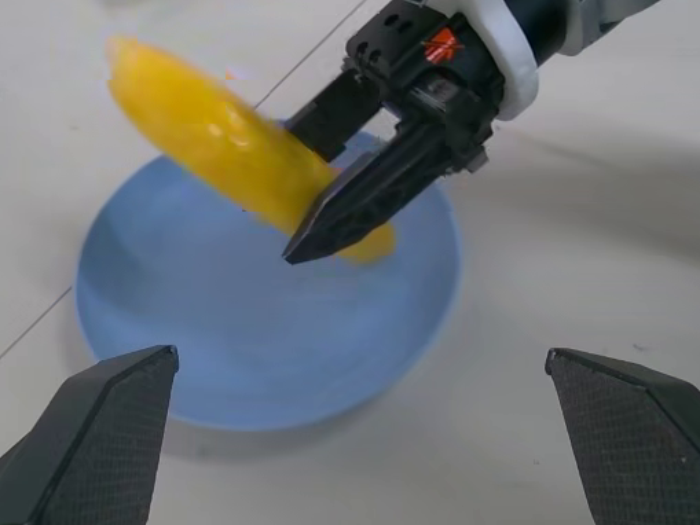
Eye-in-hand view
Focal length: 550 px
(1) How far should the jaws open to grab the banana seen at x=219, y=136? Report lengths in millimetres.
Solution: 32 millimetres
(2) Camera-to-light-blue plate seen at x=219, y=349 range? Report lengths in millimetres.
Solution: 256 millimetres
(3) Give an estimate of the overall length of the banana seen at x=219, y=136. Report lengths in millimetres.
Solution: 89 millimetres
